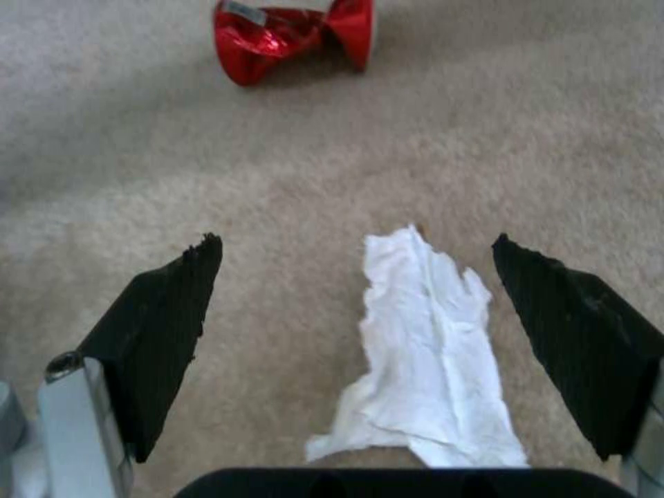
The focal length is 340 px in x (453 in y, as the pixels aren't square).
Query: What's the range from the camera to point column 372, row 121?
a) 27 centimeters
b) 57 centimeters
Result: a) 27 centimeters
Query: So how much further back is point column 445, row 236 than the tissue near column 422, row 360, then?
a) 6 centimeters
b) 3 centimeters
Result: a) 6 centimeters
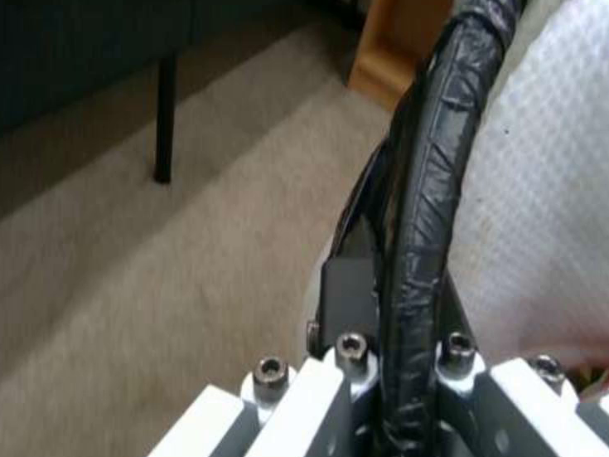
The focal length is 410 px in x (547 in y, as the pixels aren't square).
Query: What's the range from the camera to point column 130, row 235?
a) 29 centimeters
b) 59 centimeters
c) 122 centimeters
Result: b) 59 centimeters
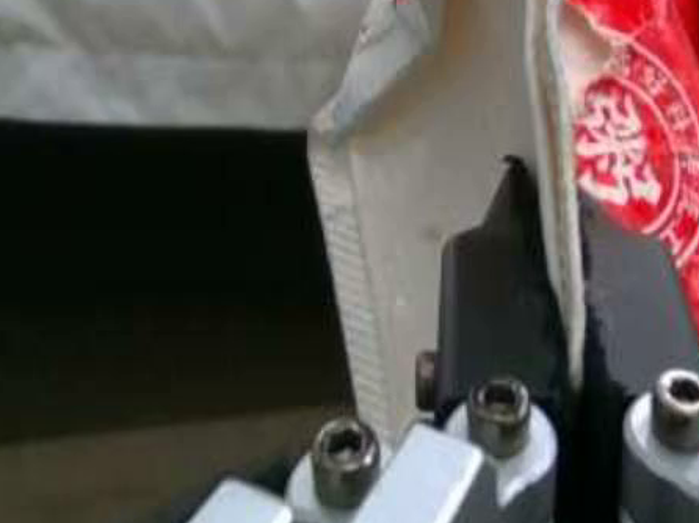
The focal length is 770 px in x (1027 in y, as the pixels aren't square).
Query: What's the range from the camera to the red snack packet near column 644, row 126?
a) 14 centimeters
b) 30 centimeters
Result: a) 14 centimeters
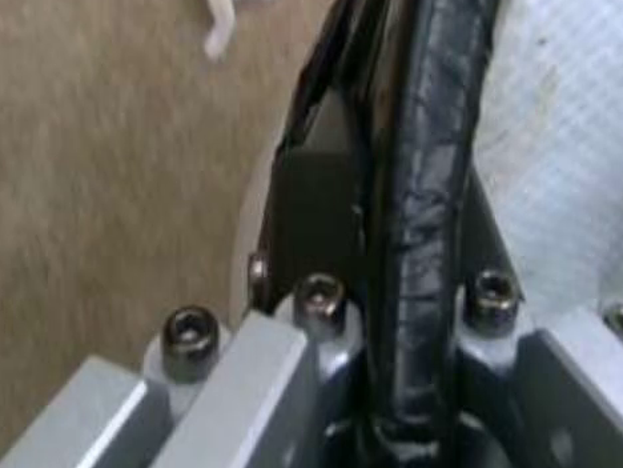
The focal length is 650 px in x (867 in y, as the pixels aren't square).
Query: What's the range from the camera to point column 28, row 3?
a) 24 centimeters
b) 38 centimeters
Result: b) 38 centimeters
